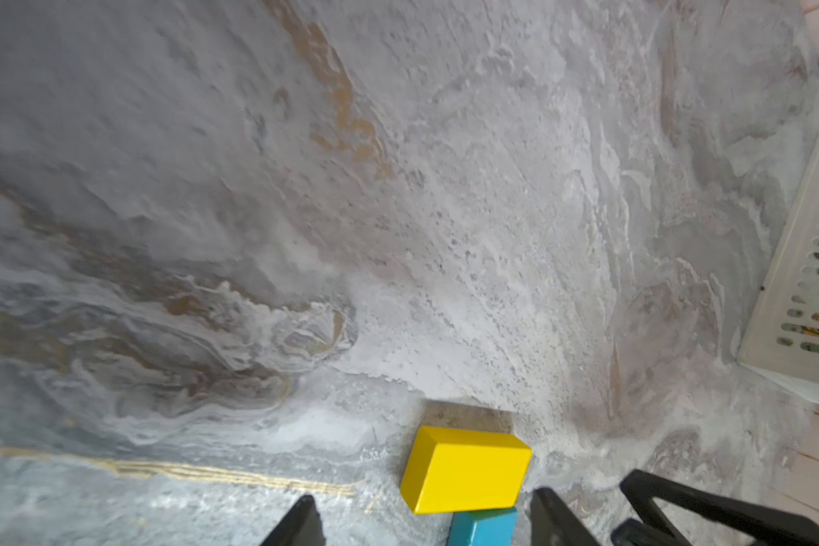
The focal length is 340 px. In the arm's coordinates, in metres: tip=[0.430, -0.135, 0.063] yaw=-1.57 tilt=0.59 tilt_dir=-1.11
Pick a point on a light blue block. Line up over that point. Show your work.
Light blue block: pixel (481, 533)
Going straight down, the gripper lands at: (364, 424)
Gap right in the image ≈ 0.050 m
Gap up in the image ≈ -0.062 m
Image right, in the arm's axes = (cos(yaw), sin(yaw)) = (cos(-1.57), sin(-1.57)) = (0.001, -1.000)
Image up, in the arm's axes = (-sin(yaw), cos(yaw)) = (1.000, 0.001)
Move = gap right * image right + gap up * image up = 0.050 * (0.001, -1.000) + (-0.062) * (1.000, 0.001) = (-0.062, -0.050) m
New position = tip + move = (0.430, -0.135) + (-0.062, -0.050) = (0.368, -0.185) m
Distance to move = sqrt((-0.062)^2 + (-0.050)^2) = 0.080 m
Lined up before the move (within 0.02 m)? 0.080 >= 0.02, so no
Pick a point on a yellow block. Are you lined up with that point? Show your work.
Yellow block: pixel (467, 467)
Going straight down, the gripper lands at: (364, 424)
Gap right in the image ≈ 0.040 m
Gap up in the image ≈ -0.024 m
Image right, in the arm's axes = (cos(yaw), sin(yaw)) = (cos(-1.57), sin(-1.57)) = (0.001, -1.000)
Image up, in the arm's axes = (-sin(yaw), cos(yaw)) = (1.000, 0.001)
Move = gap right * image right + gap up * image up = 0.040 * (0.001, -1.000) + (-0.024) * (1.000, 0.001) = (-0.024, -0.040) m
New position = tip + move = (0.430, -0.135) + (-0.024, -0.040) = (0.406, -0.175) m
Distance to move = sqrt((-0.024)^2 + (-0.040)^2) = 0.047 m
Lined up (within 0.02 m)? 0.047 >= 0.02, so no
